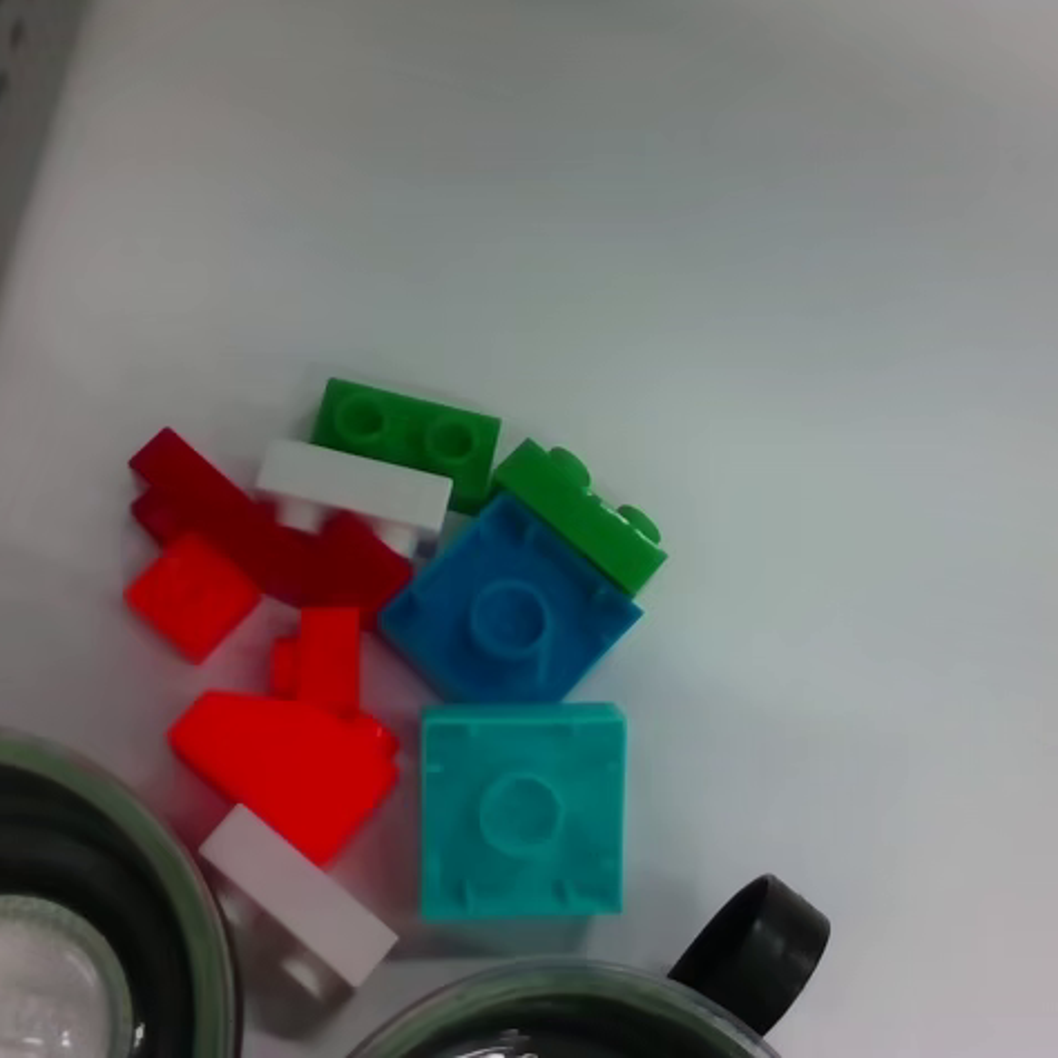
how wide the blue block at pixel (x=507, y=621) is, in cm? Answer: 3.3
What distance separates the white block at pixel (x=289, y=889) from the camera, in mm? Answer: 204
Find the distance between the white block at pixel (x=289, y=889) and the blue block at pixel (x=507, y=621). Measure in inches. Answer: 2.2
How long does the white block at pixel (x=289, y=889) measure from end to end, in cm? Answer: 3.1
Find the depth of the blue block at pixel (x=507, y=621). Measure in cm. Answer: 22.6
